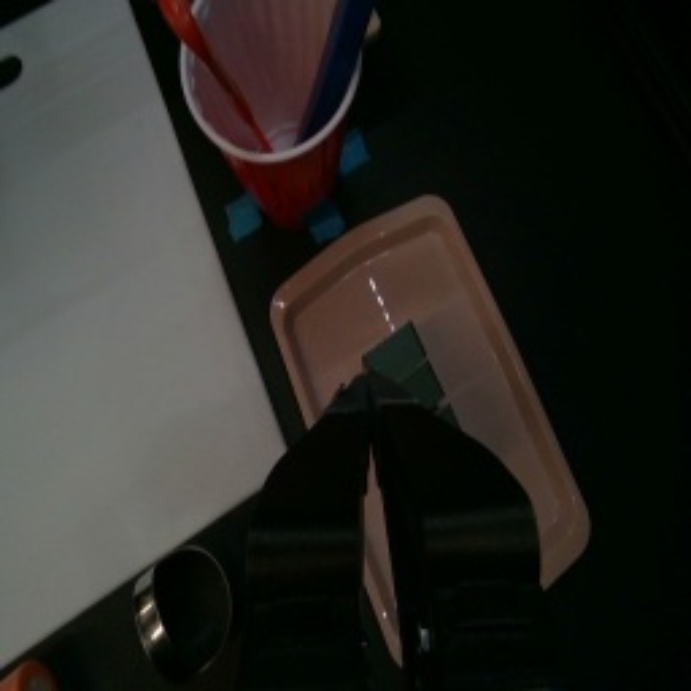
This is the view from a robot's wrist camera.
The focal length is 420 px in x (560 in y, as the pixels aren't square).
Q1. I'd like the distance from the camera to the tray @ (446, 314).
A1. I'd estimate 33.0 cm.

Q2. Can you tell how far the point at (314, 643) is from the camera?
A2. 6.7 cm or so.

Q3. camera to the point at (246, 236) distance pls
A3. Roughly 34.6 cm.

Q4. Less than 10 cm from the camera: is that where the point at (206, 473) is? (Y/N)
A4. N

Q5. Please report the distance between the lens and the point at (68, 198).
A5. About 35.5 cm.

Q6. I want the one farther from the camera, the point at (149, 241) or the point at (649, 511).
A6. It's the point at (149, 241).

